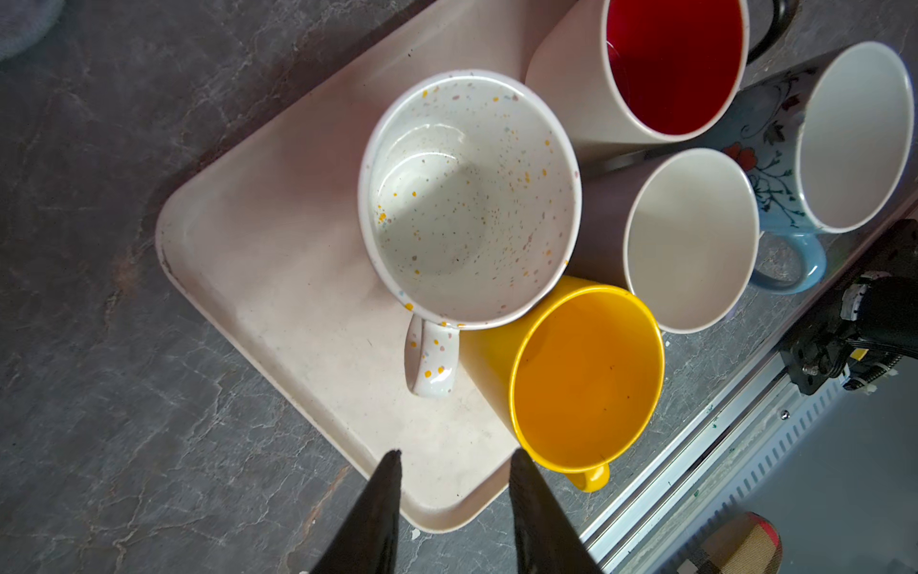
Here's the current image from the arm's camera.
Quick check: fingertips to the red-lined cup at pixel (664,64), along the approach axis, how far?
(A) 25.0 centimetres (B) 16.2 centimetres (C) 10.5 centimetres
B
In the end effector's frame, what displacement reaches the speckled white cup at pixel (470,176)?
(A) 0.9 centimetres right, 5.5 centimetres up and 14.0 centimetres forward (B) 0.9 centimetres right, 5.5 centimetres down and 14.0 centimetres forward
A
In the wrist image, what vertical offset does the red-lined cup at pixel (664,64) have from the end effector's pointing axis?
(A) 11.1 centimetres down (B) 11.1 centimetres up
B
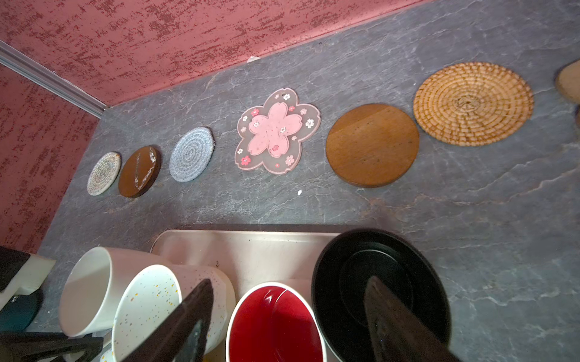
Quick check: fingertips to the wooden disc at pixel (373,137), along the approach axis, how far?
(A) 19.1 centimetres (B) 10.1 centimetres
A
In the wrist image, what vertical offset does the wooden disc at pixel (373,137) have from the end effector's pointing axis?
1.5 centimetres up.
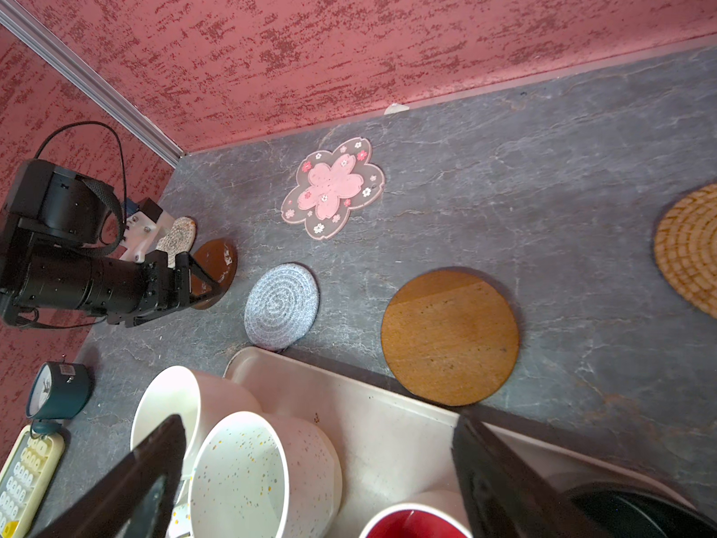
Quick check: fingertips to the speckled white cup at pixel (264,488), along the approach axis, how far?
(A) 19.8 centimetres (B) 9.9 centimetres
B
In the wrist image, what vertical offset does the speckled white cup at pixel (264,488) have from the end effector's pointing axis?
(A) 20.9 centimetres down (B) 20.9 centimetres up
A
